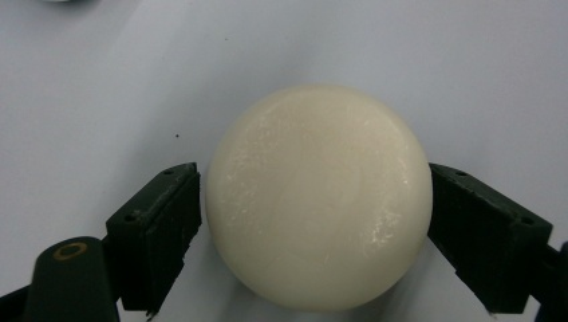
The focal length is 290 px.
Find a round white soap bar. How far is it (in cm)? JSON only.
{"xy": [318, 195], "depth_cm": 7.7}
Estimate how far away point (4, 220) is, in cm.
12.5
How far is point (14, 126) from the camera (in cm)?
12.9
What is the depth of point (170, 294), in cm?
11.7
